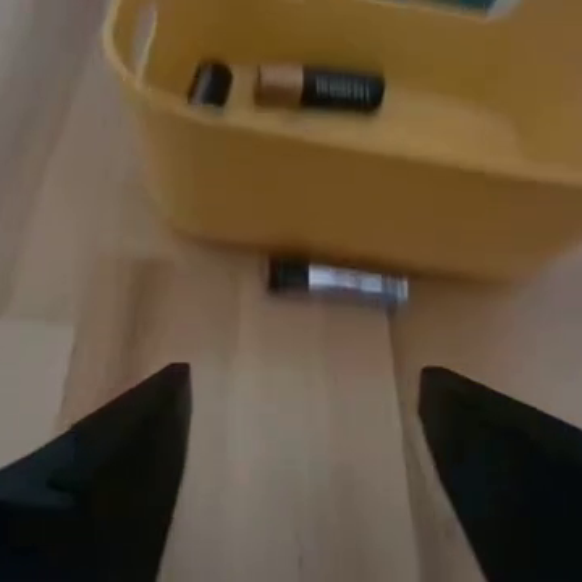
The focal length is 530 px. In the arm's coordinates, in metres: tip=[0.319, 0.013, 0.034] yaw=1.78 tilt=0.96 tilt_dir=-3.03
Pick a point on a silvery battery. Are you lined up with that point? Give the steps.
Silvery battery: at (337, 282)
Going straight down, the gripper lands at: (276, 445)
Error right in the picture ~ 0.019 m
Error up in the picture ~ 0.051 m
Picture right, in the arm's axes = (cos(yaw), sin(yaw)) = (cos(1.78), sin(1.78)) = (-0.208, 0.978)
Picture up, in the arm's axes = (-sin(yaw), cos(yaw)) = (-0.978, -0.208)
Move = error right * picture right + error up * picture up = 0.019 * (-0.208, 0.978) + 0.051 * (-0.978, -0.208) = (-0.054, 0.008) m
Target = tip + move = (0.319, 0.013) + (-0.054, 0.008) = (0.265, 0.021) m
Length of the move = sqrt((-0.054)**2 + 0.008**2) = 0.055 m
Lined up (within 0.02 m)? 0.055 >= 0.02, so no
